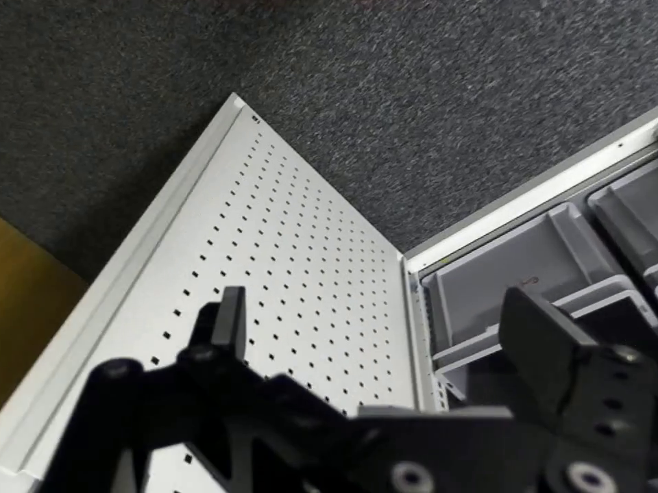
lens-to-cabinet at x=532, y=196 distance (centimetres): 116.5
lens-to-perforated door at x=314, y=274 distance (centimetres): 85.9
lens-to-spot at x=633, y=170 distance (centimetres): 107.8
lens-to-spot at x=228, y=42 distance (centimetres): 105.2
